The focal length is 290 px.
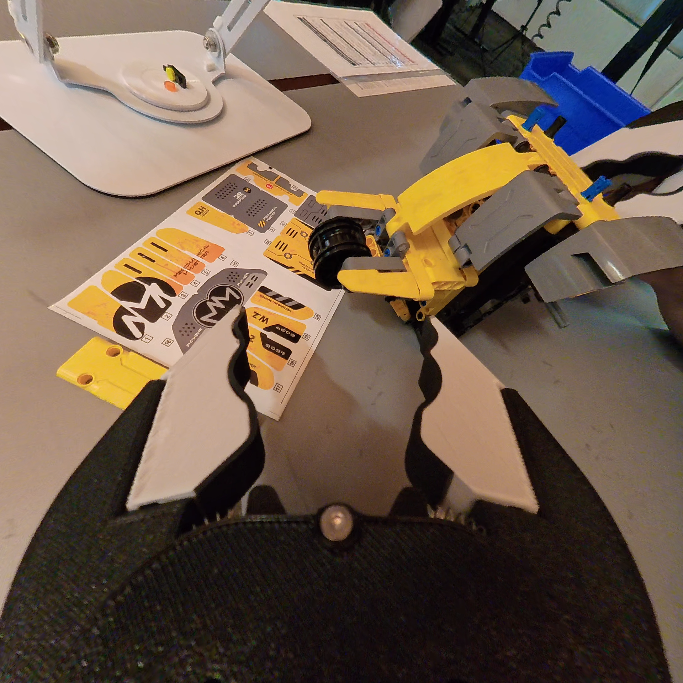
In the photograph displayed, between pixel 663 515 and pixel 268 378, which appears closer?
pixel 268 378

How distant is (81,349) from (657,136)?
13.48 inches

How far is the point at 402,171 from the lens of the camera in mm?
320

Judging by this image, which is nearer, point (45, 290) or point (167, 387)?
point (167, 387)

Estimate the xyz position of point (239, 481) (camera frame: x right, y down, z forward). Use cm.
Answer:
(-2.4, 3.3, 6.7)

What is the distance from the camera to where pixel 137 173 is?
196 millimetres

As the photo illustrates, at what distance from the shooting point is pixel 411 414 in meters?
0.185

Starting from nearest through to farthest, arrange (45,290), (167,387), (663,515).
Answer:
1. (167,387)
2. (45,290)
3. (663,515)

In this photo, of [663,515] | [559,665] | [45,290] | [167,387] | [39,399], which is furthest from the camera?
[663,515]

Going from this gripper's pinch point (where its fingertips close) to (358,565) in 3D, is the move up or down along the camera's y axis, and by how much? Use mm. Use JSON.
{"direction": "down", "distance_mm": 51}

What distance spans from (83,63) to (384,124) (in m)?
0.291

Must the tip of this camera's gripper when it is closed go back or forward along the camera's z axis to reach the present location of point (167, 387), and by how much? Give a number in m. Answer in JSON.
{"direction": "back", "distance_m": 0.068}

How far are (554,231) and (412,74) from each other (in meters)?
0.522

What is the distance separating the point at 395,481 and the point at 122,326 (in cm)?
17.1

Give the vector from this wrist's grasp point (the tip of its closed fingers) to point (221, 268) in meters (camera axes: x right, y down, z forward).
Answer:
(-0.079, -0.034, 0.036)

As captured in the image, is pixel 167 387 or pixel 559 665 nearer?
pixel 559 665

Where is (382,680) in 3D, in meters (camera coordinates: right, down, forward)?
(0.005, 0.043, 0.037)

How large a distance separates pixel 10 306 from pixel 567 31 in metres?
6.479

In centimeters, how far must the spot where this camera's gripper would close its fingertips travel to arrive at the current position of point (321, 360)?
4.2

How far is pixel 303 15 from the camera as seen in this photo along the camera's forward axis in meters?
0.425

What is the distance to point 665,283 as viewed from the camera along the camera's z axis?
26.4 centimetres

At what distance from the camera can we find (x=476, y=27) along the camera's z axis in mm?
3231

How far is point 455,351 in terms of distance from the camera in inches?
4.09

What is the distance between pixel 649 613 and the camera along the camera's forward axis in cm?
4.5

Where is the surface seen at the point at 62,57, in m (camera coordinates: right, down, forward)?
(-0.213, -0.217, 0.219)

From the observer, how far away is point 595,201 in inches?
4.77

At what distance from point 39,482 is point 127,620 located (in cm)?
12.0
